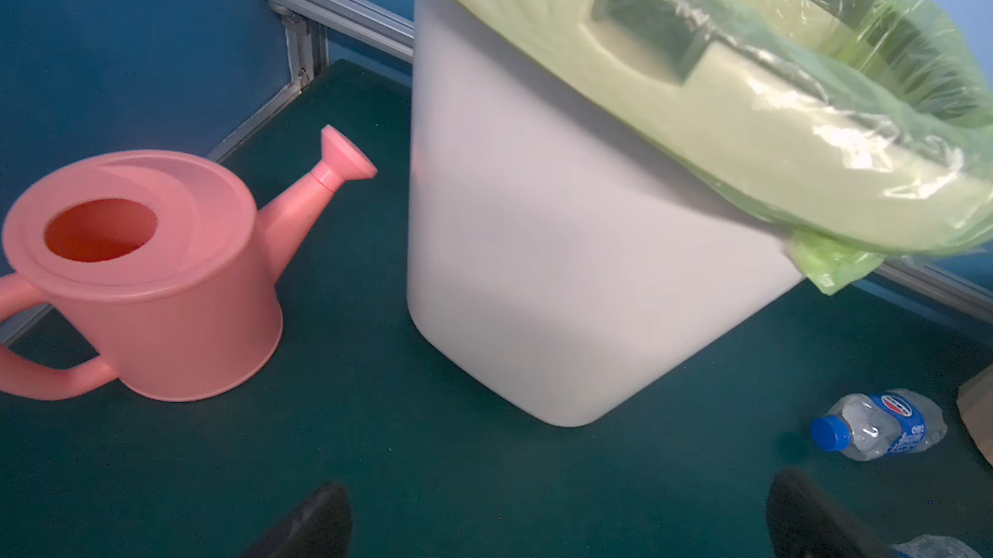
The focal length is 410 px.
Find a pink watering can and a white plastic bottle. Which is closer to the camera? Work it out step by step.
Pink watering can: pixel (180, 308), depth ~ 20.7 cm
White plastic bottle: pixel (883, 424), depth ~ 40.6 cm
Comparison: 20.7 < 40.6
Closer: pink watering can
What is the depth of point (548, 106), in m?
0.151
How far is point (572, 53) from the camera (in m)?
0.115
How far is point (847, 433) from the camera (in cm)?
39.5
